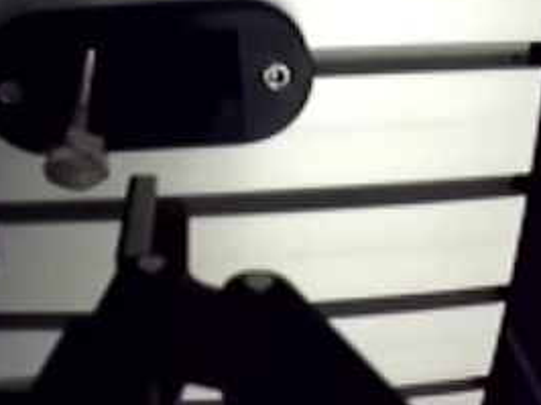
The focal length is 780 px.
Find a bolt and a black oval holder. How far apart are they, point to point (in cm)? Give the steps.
Bolt: at (273, 74), depth ≈ 23.0 cm
Black oval holder: at (202, 76), depth ≈ 22.4 cm
Difference across the image ≈ 2.1 cm
Depth difference = 23.0 − 22.4 = 0.6 cm
Straight-line distance = √(difference across the image² + depth difference²) = √(2.1² + 0.6²) = 2.2 cm
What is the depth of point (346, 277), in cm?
27.9
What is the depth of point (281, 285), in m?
0.129
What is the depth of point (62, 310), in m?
0.285
